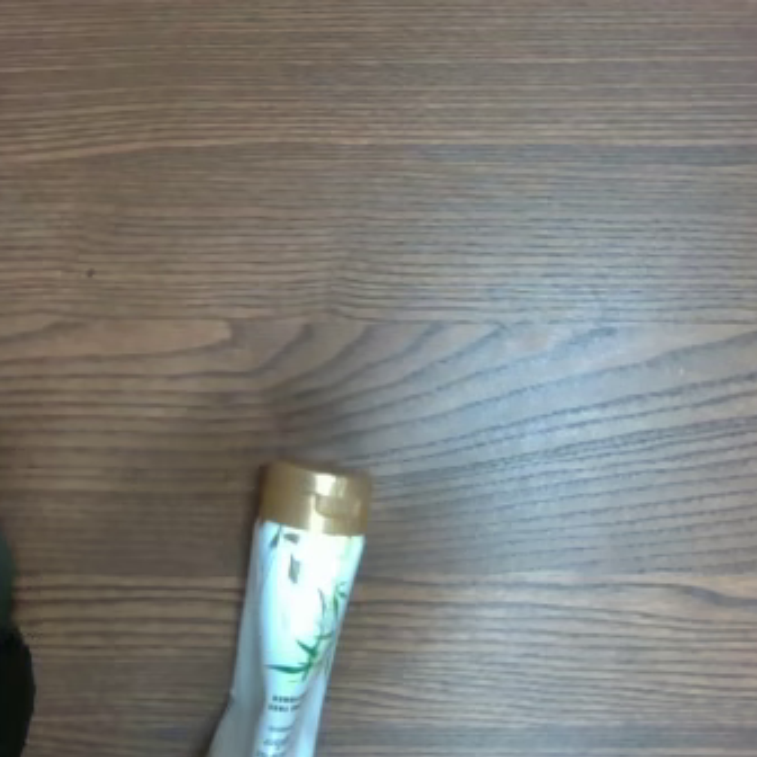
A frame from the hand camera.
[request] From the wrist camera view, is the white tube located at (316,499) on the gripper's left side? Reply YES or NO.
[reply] YES
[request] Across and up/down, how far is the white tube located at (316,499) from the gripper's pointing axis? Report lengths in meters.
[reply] left: 0.037, then down: 0.094
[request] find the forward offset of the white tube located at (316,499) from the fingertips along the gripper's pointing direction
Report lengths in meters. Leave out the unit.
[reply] 0.183
